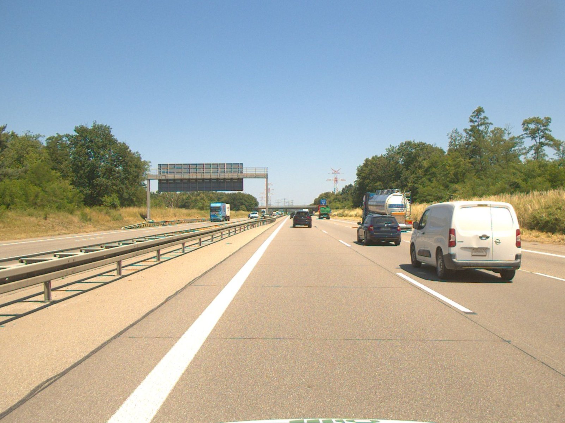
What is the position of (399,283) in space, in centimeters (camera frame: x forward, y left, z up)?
(1260, -260, -153)

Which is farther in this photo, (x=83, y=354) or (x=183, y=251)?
(x=183, y=251)

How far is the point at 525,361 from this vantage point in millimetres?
5990

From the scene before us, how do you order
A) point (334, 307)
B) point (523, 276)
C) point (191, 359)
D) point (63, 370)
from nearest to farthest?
point (63, 370) < point (191, 359) < point (334, 307) < point (523, 276)

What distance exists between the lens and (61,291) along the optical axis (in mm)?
11302

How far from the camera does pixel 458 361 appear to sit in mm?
5963

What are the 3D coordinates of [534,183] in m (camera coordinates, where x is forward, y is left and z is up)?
(59.44, -26.69, 2.84)

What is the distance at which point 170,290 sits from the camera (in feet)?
36.9

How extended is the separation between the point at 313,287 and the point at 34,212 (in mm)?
55210

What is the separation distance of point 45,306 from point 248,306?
10.8 feet

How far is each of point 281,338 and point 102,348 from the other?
6.90 feet

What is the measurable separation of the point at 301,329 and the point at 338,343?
36.4 inches

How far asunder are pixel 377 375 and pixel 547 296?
21.7 ft

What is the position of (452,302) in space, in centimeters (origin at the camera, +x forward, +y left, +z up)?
(994, -299, -153)

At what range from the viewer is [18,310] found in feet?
29.9

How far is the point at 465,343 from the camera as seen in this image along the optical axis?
6.75 metres

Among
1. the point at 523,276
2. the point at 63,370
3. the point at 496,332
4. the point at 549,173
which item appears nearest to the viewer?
the point at 63,370

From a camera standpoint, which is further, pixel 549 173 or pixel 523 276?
pixel 549 173

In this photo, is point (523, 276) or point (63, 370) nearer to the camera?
point (63, 370)

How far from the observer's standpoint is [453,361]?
5.92 meters

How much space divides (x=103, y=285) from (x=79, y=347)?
227 inches

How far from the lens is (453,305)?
9.65m

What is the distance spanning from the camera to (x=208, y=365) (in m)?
5.83
